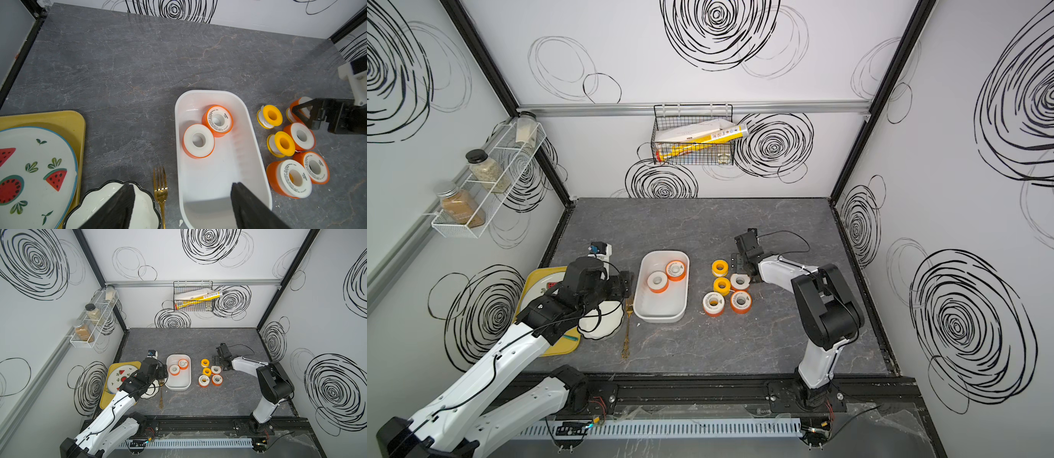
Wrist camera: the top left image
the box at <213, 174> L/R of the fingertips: right
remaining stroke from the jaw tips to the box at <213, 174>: 14 cm
